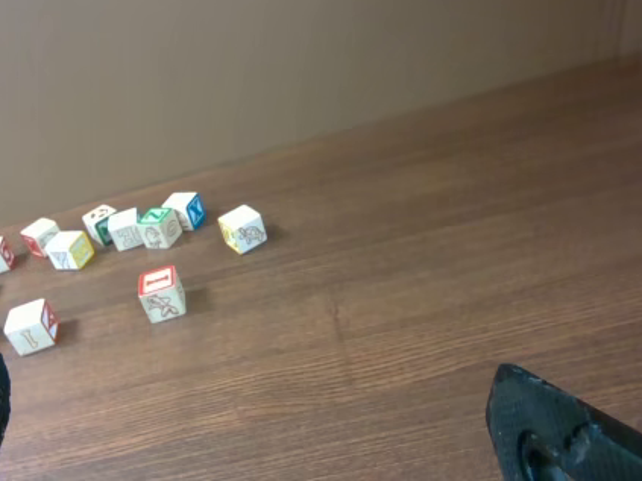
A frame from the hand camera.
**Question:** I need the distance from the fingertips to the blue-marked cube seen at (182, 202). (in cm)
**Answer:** ~42.0 cm

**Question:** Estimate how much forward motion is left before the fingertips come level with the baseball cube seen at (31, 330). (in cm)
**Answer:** ~24.4 cm

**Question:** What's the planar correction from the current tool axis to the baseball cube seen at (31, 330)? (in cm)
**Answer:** 17.8 cm left; 18.2 cm down

